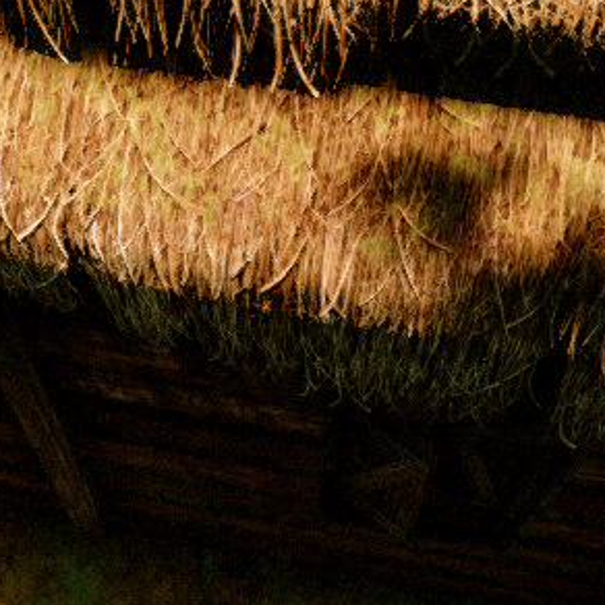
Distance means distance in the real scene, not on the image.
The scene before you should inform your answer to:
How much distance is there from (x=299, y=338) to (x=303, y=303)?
0.17 meters

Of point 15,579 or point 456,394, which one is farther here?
point 15,579

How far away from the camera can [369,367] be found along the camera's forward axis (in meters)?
2.10

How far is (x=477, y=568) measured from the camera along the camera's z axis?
14.0 ft

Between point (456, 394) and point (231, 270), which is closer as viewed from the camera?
point (231, 270)

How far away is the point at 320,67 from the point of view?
72.1 inches

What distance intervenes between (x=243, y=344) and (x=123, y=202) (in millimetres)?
586

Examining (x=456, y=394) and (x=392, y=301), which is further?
(x=456, y=394)

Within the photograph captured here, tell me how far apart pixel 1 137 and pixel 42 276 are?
426 mm

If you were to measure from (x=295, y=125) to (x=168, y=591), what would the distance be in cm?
382

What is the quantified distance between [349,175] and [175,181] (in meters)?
0.49

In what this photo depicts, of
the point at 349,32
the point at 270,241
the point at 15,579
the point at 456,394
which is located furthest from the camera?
the point at 15,579

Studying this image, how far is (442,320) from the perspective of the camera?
1.87m

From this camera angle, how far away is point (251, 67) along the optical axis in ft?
6.04

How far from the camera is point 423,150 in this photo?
181cm

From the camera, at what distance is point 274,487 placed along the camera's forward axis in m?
3.86

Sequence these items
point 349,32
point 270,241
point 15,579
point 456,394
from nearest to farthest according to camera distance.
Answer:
1. point 349,32
2. point 270,241
3. point 456,394
4. point 15,579

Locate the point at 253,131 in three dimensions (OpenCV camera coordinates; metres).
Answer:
(-0.14, -0.49, 1.84)

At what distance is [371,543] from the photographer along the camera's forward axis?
4.25 meters

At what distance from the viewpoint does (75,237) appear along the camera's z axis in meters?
1.87

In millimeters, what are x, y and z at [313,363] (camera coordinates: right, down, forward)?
(33, 186, 2136)

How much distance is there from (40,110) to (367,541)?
333cm

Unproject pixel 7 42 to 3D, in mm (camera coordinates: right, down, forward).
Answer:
(-868, -767, 1874)
